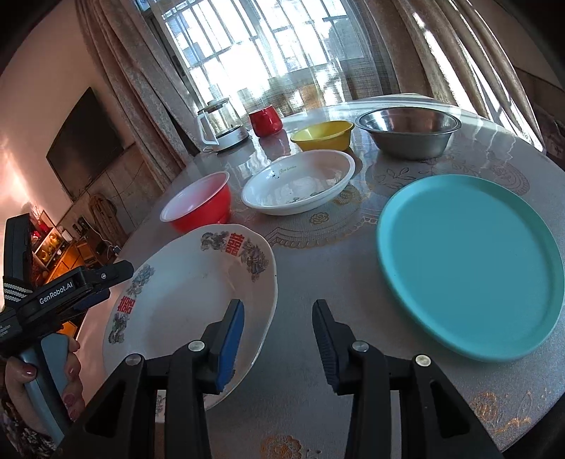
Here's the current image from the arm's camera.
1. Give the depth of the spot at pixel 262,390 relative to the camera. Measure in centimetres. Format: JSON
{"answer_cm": 12.3}
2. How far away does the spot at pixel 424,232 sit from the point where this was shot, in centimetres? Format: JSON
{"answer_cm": 15.9}
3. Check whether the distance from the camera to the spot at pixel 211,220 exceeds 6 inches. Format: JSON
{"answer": true}
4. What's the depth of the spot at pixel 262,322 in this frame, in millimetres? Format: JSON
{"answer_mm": 122}
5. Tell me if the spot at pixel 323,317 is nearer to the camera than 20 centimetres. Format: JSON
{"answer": true}
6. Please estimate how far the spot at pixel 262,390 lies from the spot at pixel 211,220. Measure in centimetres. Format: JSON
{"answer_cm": 20.7}
